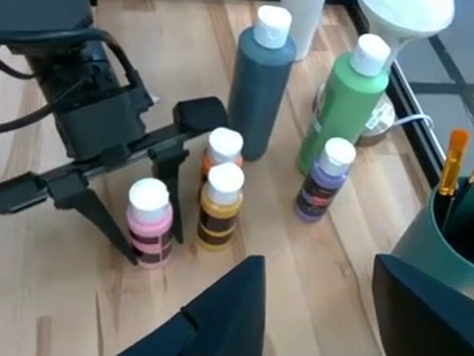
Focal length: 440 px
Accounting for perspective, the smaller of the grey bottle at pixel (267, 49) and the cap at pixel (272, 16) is the cap.
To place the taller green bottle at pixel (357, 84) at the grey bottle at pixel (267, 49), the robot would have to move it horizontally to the left in the image.
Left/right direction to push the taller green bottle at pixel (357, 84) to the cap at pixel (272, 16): left.
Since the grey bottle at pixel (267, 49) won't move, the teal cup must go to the left in the image to meet it.
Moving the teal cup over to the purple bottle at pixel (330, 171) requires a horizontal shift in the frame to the left.
